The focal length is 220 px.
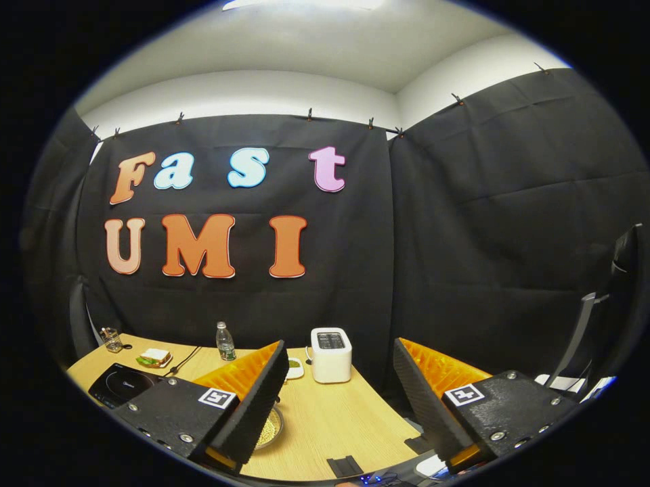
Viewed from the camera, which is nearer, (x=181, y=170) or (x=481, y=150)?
(x=481, y=150)

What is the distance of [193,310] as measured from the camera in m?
0.853

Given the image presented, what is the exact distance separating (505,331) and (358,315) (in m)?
0.704

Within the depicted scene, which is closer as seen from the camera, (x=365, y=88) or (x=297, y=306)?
(x=297, y=306)

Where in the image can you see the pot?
(273, 427)

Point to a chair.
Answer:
[588,325]

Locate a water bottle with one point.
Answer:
(225, 341)

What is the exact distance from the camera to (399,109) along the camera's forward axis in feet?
4.484

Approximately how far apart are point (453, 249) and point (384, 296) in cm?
46.4

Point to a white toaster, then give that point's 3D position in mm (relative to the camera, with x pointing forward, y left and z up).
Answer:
(331, 355), at (578, -15, -385)

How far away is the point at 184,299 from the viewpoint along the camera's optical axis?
2.768ft

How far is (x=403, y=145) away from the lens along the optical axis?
1088 millimetres

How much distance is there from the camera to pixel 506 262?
52.5cm

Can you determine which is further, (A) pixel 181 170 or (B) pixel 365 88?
(B) pixel 365 88

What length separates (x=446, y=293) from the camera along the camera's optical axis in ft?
2.500

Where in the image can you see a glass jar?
(112,338)

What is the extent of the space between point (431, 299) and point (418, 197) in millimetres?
562

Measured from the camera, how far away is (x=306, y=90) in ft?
3.902

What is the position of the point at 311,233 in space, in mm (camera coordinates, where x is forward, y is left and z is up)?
(1031, 66, 53)

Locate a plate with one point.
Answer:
[166, 362]

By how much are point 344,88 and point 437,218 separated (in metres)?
1.396

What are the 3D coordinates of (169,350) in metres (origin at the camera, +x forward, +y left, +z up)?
(0.685, 0.725, -0.541)

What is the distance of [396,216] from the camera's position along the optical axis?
3.708 ft
